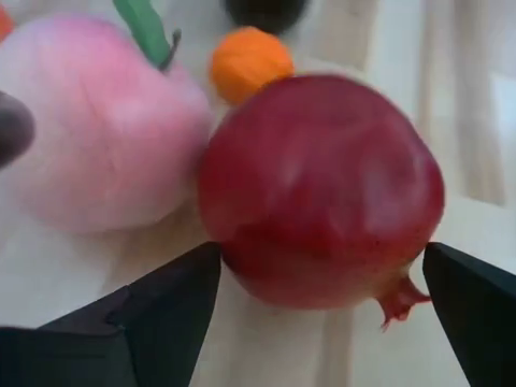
Sweeping right in the camera image, does the gripper travel toward or away from the pink peach? Answer in JSON. -> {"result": "away from"}
If a robot sorting these two by position mixed up its rule and ordered them right-to-left instead of left-to-right, which comes first, the red round fruit at (320, 194) or the pink peach? Answer in JSON. -> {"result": "the red round fruit"}
